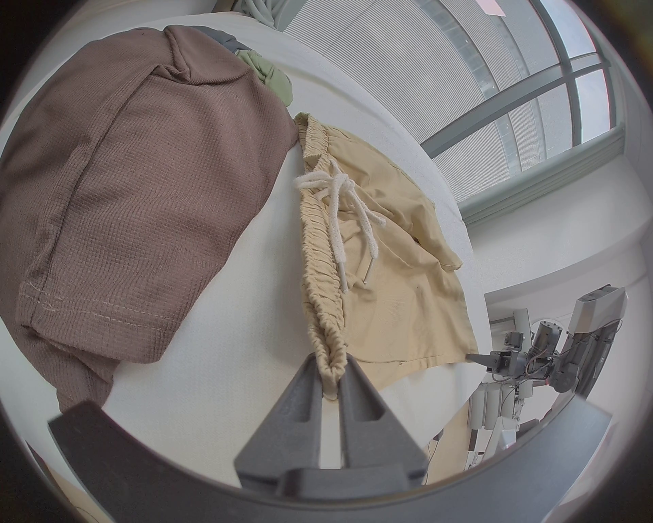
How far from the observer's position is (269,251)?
0.474 ft

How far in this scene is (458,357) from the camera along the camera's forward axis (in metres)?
0.265

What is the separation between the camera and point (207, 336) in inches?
3.76

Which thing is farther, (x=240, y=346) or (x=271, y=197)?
(x=271, y=197)

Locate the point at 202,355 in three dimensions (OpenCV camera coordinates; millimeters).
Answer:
(-78, 59, 89)

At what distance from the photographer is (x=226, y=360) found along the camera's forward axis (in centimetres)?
9.7

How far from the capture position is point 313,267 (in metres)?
0.104

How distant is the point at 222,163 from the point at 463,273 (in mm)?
746

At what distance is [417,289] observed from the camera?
0.258m

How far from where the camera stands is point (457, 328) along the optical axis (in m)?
0.288

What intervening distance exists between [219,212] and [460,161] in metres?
1.776

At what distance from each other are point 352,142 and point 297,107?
12.3 centimetres

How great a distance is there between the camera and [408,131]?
3.601 feet

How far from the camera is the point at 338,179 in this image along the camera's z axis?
0.131 m

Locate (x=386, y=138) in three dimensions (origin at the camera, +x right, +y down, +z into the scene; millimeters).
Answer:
(189, -392, 470)

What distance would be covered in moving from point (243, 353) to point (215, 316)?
1.24 inches

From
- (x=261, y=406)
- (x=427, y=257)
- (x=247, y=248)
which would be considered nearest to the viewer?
(x=261, y=406)

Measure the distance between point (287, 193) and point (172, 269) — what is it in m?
0.131

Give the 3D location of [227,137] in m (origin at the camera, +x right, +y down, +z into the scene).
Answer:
(-0.084, -0.106, 0.117)

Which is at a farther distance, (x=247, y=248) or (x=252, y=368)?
(x=247, y=248)

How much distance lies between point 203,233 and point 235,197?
3.7 cm

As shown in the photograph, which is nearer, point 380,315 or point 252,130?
point 252,130

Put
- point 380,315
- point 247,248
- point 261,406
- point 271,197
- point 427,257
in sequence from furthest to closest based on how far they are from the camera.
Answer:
1. point 427,257
2. point 380,315
3. point 271,197
4. point 247,248
5. point 261,406
